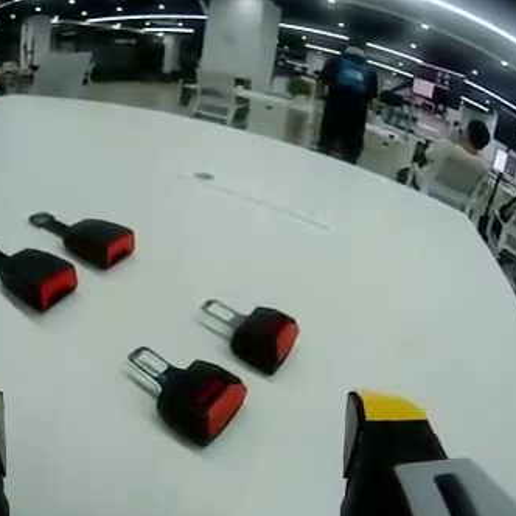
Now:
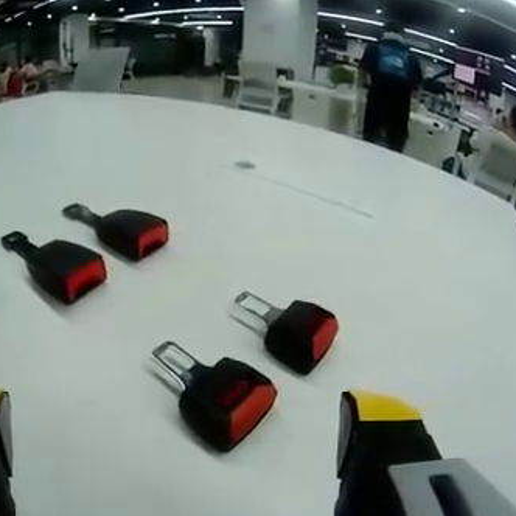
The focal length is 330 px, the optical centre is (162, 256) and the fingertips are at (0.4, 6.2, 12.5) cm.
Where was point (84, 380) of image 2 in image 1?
[64, 383]
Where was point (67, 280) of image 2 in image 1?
[40, 288]
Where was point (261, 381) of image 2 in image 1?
[233, 381]
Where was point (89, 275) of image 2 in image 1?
[61, 284]
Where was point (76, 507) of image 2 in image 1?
[67, 503]
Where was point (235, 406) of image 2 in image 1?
[211, 404]
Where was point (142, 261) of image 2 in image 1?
[110, 270]
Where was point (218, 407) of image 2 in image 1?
[196, 406]
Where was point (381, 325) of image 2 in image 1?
[339, 329]
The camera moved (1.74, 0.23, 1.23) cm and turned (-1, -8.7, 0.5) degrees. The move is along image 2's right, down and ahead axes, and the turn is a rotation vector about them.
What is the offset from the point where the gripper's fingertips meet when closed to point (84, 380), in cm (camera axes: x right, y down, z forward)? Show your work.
In image 1: (64, 383)
Lens distortion: too large to triangulate
Depth by eye: about 21.3 cm
Right of the camera: about -5.4 cm
Down from the camera: about 8.6 cm
From the fingertips = (right, down, depth) - fingertips = (-5.4, 8.6, 21.3) - (0.4, 6.2, 12.5) = (-5.8, 2.4, 8.8) cm
Would the fingertips close on that exact spot? no
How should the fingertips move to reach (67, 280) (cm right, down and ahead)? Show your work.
In image 1: (40, 288)
Lens distortion: too large to triangulate
Depth by eye: about 26.9 cm
Right of the camera: about -8.0 cm
Down from the camera: about 2.0 cm
From the fingertips = (right, down, depth) - fingertips = (-8.0, 2.0, 26.9) - (0.4, 6.2, 12.5) = (-8.4, -4.2, 14.4) cm
Would the fingertips close on that exact spot? no
